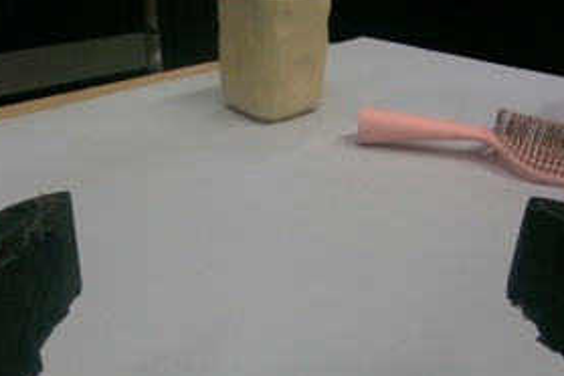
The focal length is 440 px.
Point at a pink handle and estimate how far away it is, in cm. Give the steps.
Pixel: (387, 128)
Edges: (358, 125), (476, 125)
Span in the image = 476 - 358 = 118 px
Physical span ~ 9.2 cm
Distance = focal length * physical span / span in the image = 440 * 9.2 / 118 = 34.3 cm
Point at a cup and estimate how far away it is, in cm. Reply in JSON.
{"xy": [275, 15], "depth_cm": 35.7}
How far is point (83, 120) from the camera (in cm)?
41.5
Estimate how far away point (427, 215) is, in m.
0.283
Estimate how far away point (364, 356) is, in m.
0.189
